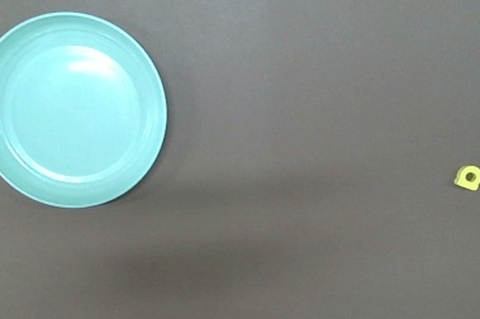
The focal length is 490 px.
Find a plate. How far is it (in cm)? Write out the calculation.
Location: (69, 104)
Edges: (69, 13), (69, 206)
Apparent span = 206 − 13 = 193 px
Real span ≈ 19.7 cm
Depth = focal length × real span / apparent span = 490 × 19.7 / 193 = 50.0 cm
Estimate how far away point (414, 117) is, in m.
0.521
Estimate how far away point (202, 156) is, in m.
0.530
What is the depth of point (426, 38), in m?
0.506
